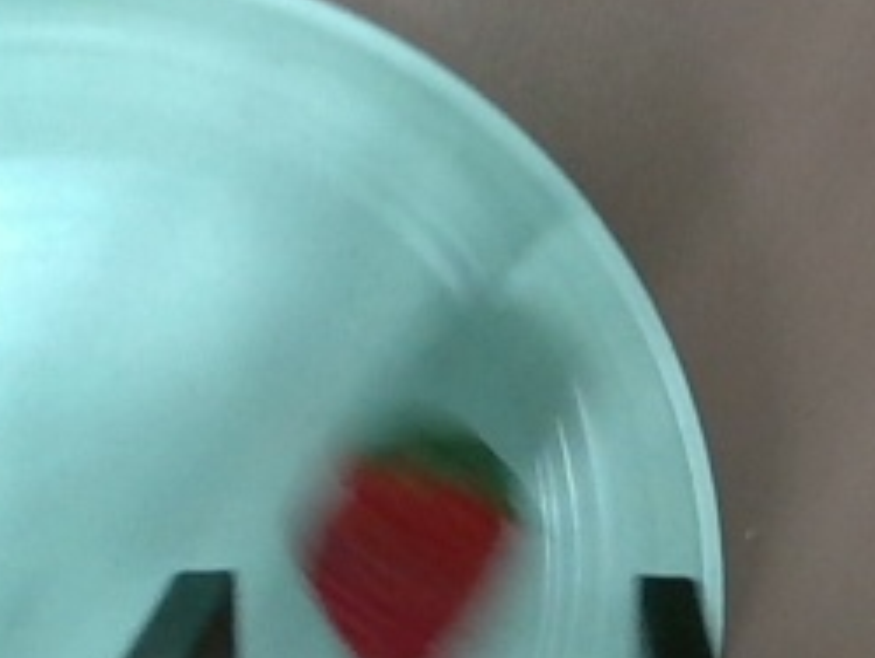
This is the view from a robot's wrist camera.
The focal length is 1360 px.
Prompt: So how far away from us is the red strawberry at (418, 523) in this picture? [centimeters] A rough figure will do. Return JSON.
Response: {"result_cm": 20}

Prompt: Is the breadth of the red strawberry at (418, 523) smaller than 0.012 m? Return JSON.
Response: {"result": false}

